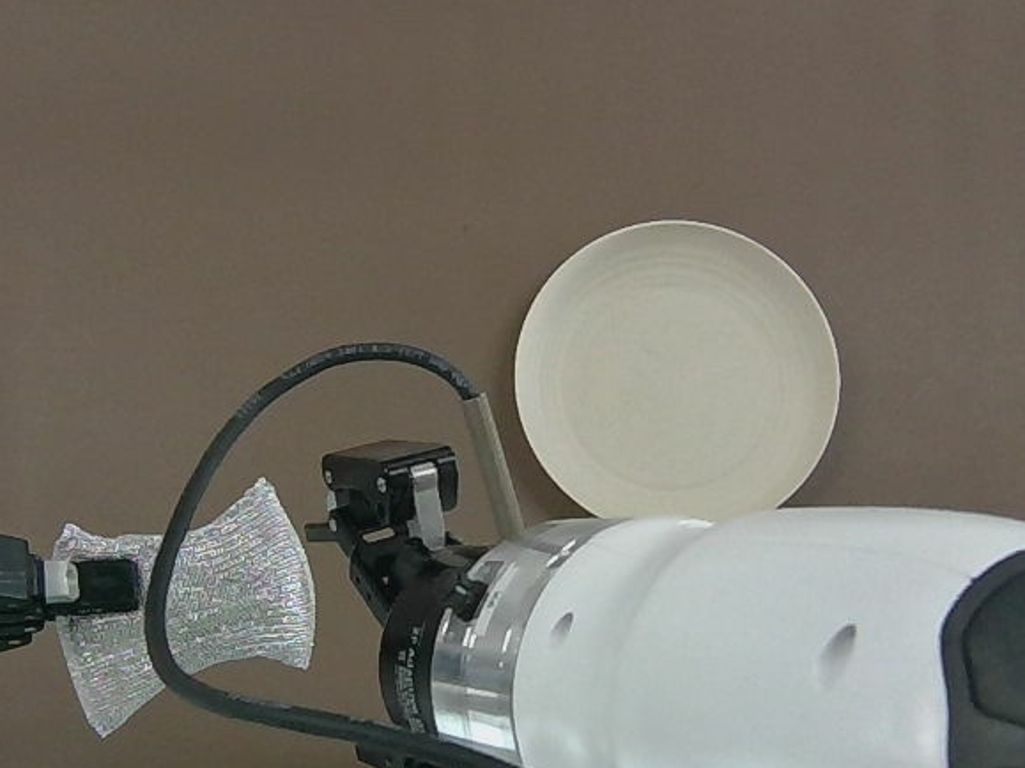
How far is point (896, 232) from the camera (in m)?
0.880
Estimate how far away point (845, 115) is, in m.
0.889
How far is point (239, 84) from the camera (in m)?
0.889
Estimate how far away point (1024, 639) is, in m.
0.198
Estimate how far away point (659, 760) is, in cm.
23.6
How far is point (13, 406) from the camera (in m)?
0.868
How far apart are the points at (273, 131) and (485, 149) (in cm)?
15.3
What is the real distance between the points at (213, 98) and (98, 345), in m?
0.197
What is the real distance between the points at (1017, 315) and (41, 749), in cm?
74.6
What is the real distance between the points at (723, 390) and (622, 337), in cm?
7.9
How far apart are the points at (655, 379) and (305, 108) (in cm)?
31.9
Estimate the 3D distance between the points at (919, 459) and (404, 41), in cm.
47.1
